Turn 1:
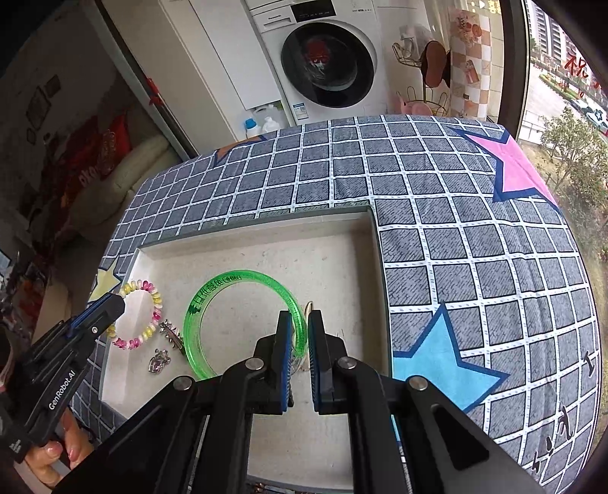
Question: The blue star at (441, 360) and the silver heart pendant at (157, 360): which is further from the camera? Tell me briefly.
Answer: The farther one is the silver heart pendant.

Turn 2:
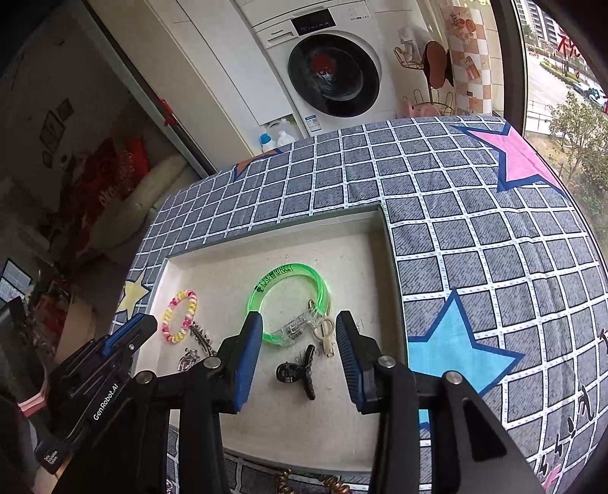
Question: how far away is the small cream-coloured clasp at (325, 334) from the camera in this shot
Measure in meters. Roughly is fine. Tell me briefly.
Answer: It's 0.18 metres away.

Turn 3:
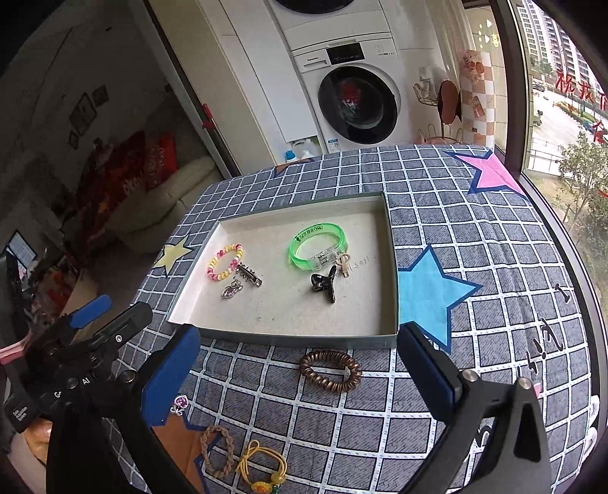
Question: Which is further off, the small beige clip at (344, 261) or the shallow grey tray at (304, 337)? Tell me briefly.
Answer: The small beige clip.

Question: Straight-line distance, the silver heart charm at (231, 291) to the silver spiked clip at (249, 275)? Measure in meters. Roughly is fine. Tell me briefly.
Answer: Close to 0.03 metres.

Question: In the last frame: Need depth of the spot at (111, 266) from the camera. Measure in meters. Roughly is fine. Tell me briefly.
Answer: 1.94 metres from the camera.

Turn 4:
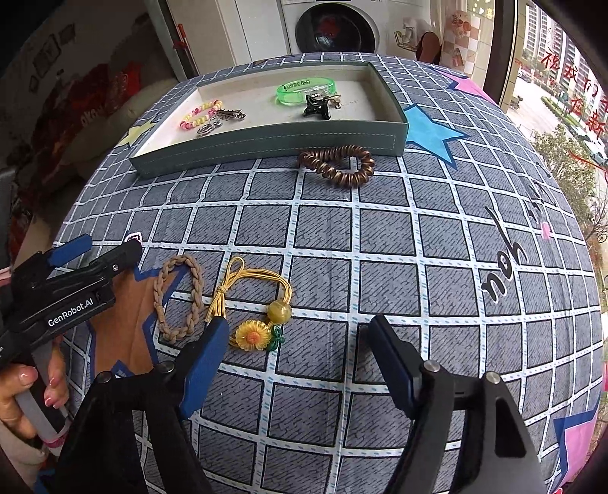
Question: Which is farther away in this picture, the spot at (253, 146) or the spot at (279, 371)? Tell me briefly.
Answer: Farther: the spot at (253, 146)

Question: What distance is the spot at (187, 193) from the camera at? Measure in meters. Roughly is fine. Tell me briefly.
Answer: Looks like 0.20 metres.

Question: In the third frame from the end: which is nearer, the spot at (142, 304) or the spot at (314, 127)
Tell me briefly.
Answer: The spot at (142, 304) is closer.

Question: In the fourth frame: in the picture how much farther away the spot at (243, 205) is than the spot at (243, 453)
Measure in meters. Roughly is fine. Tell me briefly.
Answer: Looks like 0.08 metres.

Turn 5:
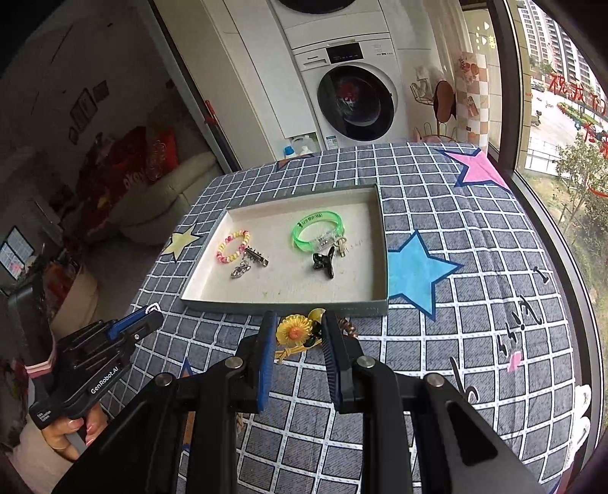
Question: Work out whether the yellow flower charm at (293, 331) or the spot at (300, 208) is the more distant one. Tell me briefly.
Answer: Farther: the spot at (300, 208)

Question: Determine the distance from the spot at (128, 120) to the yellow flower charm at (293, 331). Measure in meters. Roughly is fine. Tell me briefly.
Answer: My estimate is 3.06 metres.

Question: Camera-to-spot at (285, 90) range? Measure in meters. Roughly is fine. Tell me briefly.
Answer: It's about 1.20 metres away.

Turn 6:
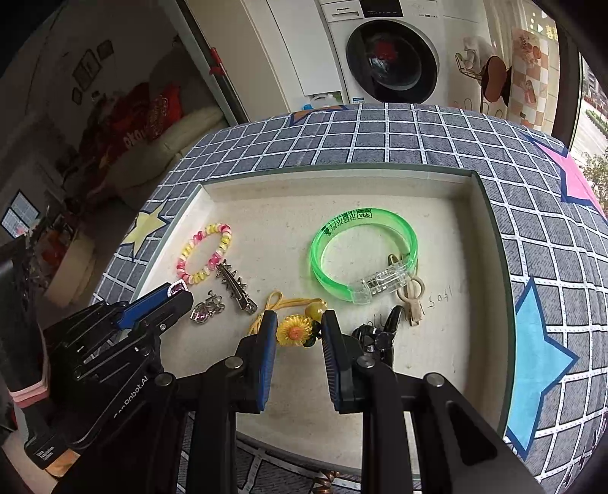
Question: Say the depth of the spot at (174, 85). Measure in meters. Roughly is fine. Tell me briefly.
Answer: Roughly 1.09 metres from the viewpoint.

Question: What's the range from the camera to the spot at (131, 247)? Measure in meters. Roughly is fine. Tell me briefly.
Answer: It's roughly 0.31 metres from the lens.

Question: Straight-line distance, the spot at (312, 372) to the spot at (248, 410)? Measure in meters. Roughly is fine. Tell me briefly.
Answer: Close to 0.08 metres.

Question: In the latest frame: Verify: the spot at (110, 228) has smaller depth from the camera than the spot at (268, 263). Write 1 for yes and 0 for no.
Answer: 0

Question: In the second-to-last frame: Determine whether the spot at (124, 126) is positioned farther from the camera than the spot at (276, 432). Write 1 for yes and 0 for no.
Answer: 1

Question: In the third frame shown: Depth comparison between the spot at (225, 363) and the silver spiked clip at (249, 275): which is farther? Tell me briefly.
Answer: The silver spiked clip at (249, 275), it's more distant.

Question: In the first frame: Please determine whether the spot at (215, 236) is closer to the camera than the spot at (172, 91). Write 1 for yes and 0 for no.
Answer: 1

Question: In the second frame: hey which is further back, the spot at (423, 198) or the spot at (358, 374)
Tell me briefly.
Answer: It would be the spot at (423, 198).

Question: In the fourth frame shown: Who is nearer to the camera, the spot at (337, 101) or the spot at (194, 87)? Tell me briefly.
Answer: The spot at (337, 101) is nearer the lens.

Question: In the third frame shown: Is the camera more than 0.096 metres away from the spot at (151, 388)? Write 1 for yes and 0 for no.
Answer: 0

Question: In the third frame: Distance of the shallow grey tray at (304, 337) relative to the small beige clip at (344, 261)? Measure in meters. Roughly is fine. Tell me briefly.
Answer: About 0.12 metres.

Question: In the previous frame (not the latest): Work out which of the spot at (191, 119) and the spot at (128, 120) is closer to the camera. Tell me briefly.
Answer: The spot at (191, 119) is closer.

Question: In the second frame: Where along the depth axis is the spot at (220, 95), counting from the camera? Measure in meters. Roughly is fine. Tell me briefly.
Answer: Maybe 0.91 metres.

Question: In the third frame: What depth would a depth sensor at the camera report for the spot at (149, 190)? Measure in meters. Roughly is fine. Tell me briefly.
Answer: That's 1.36 metres.

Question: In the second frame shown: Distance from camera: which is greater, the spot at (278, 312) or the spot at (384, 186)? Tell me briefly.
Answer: The farther one is the spot at (384, 186).

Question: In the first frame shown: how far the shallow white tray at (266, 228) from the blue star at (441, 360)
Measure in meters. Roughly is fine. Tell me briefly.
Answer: roughly 0.19 metres

